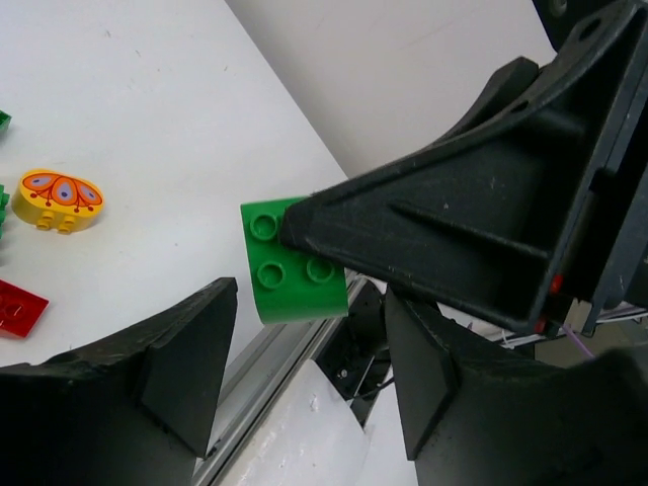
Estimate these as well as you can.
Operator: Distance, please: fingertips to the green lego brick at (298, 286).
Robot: 1.4 cm
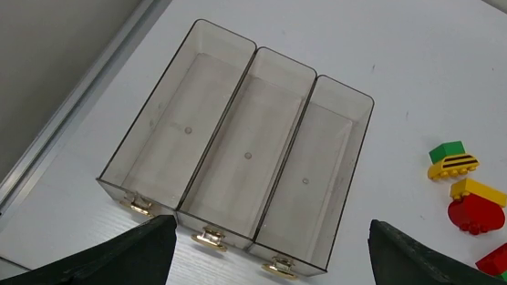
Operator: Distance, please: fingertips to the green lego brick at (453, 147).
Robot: 41.1 cm
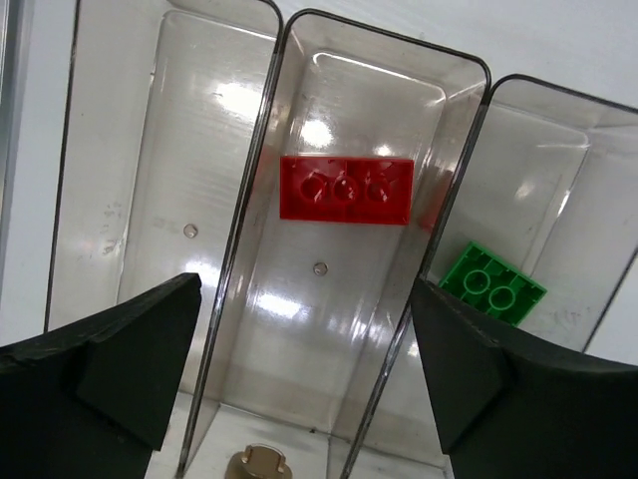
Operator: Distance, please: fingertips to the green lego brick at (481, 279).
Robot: 9.9 cm
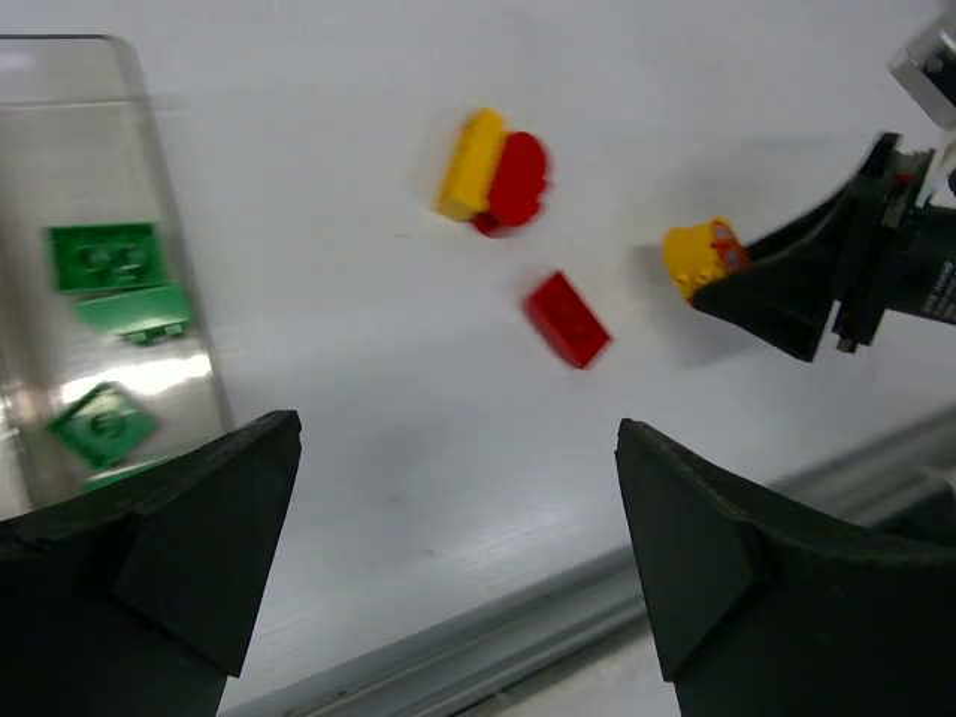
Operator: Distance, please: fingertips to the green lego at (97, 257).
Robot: 22.4 cm
